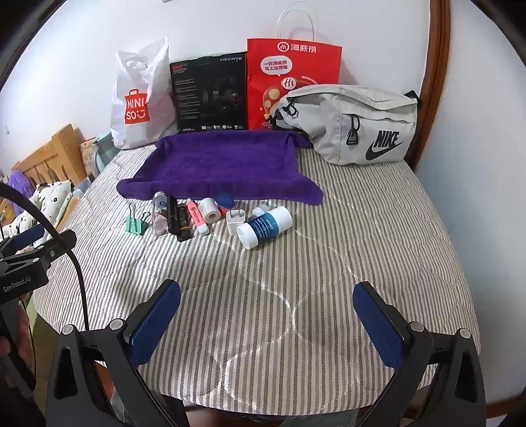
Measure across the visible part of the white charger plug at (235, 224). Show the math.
Physical size: about 3.9 cm
Edges: (235, 209), (235, 235)
Size in the image = 235 - 209 = 26 px
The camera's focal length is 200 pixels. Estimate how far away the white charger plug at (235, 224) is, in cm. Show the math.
Depth = focal length * physical size / size in the image = 200 * 3.9 / 26 = 30.0 cm
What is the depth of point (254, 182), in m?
0.329
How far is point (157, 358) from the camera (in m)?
0.179
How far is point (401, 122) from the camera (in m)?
0.384
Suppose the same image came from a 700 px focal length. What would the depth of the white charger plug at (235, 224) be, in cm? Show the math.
Depth = focal length * physical size / size in the image = 700 * 3.9 / 26 = 105.0 cm
